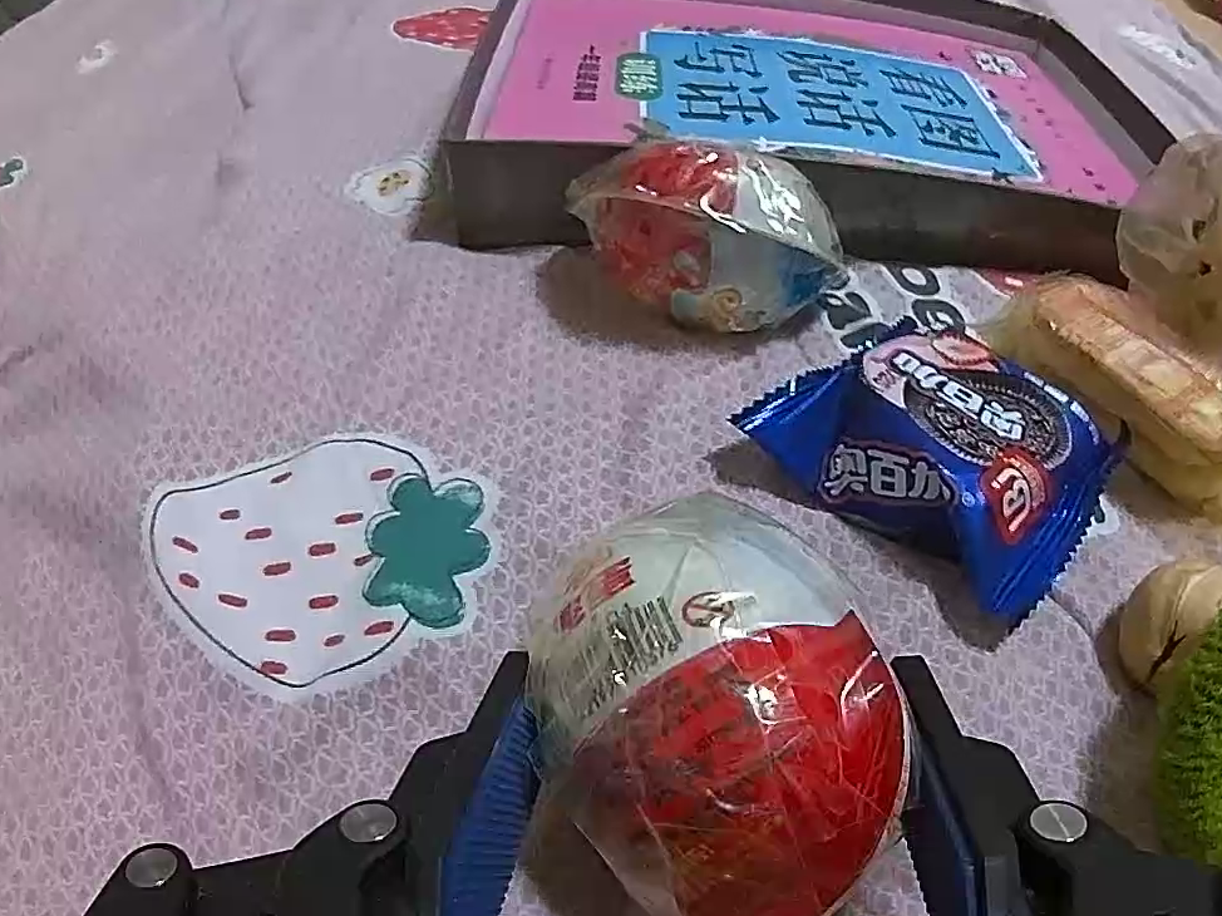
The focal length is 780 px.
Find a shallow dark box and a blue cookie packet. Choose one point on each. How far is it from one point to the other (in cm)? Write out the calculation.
Shallow dark box: at (954, 213), depth ≈ 23.9 cm
Blue cookie packet: at (936, 466), depth ≈ 15.4 cm
Gap across the image ≈ 9.1 cm
Depth gap = 23.9 - 15.4 = 8.5 cm
Straight-line distance = sqrt(gap across the image^2 + depth gap^2) = sqrt(9.1^2 + 8.5^2) = 12.5 cm
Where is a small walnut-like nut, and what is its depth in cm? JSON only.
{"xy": [1174, 616], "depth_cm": 13.6}
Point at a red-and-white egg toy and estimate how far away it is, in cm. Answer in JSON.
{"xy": [723, 742], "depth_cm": 8.8}
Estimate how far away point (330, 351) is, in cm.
18.0
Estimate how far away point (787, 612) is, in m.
0.100
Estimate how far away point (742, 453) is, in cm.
18.0
